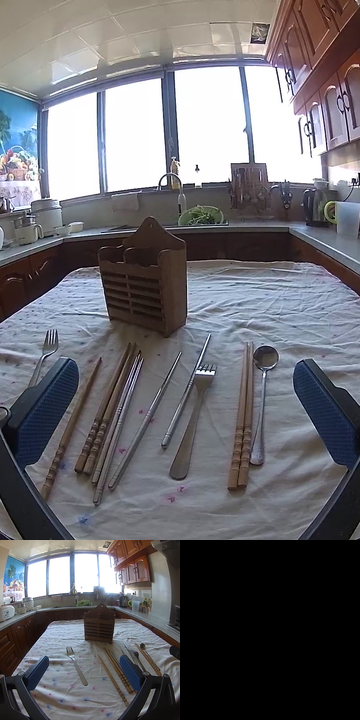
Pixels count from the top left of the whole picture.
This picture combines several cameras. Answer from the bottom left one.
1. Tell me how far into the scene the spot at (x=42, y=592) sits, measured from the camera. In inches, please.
72.2 inches.
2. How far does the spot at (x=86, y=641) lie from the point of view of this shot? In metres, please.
Looks like 0.423 metres.
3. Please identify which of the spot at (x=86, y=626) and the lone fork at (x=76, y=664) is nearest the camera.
The nearer one is the lone fork at (x=76, y=664).
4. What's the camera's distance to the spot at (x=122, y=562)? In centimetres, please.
Close to 112.7 centimetres.
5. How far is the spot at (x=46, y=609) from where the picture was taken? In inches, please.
The depth is 56.6 inches.
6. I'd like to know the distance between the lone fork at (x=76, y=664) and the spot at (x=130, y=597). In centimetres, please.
The distance is about 195.3 centimetres.
